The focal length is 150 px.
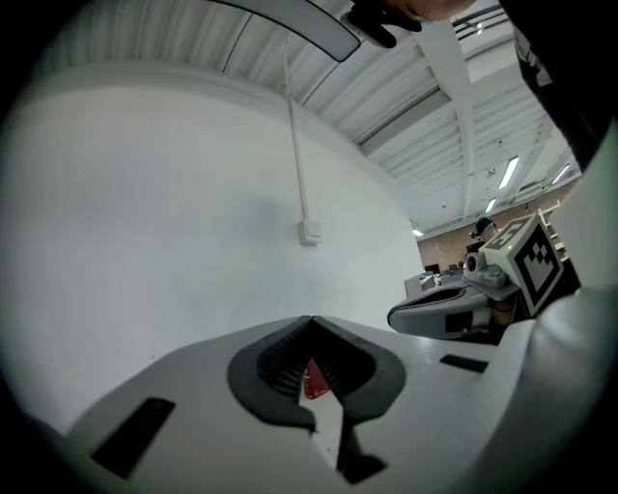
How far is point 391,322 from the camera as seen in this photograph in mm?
143

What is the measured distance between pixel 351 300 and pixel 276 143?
828 millimetres

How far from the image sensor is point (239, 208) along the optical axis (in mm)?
430

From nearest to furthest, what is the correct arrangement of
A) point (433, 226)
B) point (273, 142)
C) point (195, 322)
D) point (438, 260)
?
point (195, 322)
point (273, 142)
point (433, 226)
point (438, 260)

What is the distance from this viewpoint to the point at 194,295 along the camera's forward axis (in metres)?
0.297

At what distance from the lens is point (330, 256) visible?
626mm

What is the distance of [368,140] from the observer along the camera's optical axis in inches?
50.88

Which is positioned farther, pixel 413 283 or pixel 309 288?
pixel 413 283

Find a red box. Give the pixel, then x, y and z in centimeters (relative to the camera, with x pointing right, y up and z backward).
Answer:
[315, 381], at (2.0, -41.5, -35.0)

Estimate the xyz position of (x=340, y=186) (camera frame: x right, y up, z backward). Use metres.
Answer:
(0.193, 0.364, -0.838)

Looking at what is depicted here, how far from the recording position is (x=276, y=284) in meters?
0.445

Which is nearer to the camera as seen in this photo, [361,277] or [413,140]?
[361,277]

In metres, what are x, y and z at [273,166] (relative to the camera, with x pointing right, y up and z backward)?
(-0.147, 0.337, -0.560)

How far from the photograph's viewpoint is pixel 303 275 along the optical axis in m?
0.517

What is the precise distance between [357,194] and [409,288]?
886mm

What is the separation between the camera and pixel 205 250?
1.119 feet

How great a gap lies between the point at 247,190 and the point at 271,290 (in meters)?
0.345

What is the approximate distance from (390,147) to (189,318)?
6.436ft
